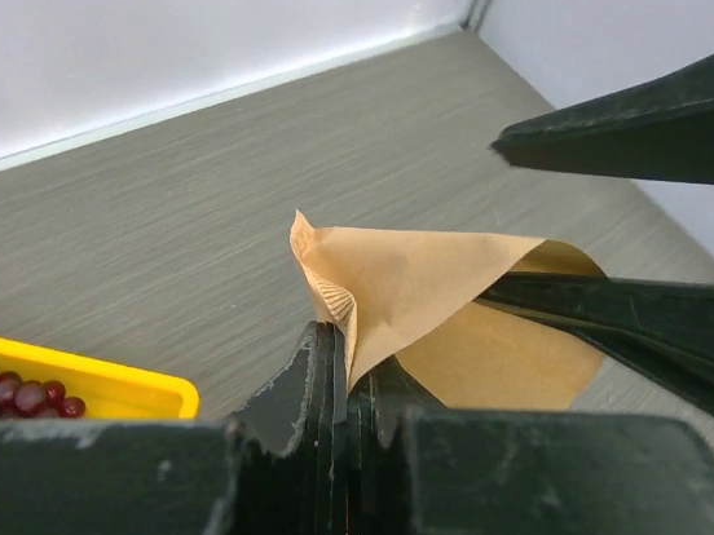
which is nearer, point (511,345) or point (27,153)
Point (511,345).
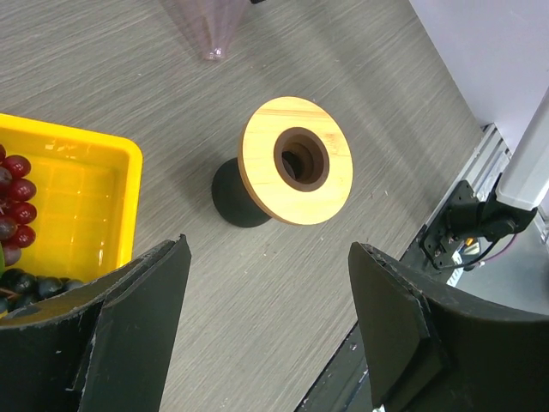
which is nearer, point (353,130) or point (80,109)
Point (80,109).
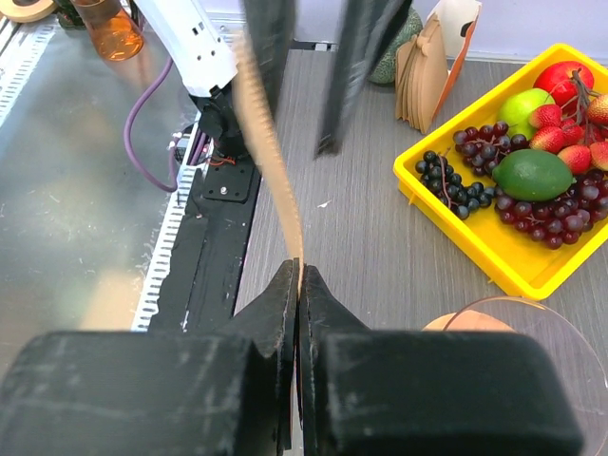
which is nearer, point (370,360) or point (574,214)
Point (370,360).
